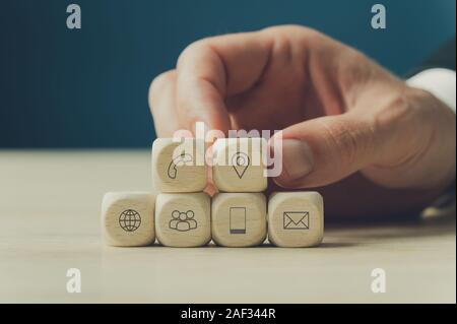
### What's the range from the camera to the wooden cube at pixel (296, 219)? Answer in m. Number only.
0.557

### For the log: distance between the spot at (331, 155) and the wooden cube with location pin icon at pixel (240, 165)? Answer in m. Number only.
0.059

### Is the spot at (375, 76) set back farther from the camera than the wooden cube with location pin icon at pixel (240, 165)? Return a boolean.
True

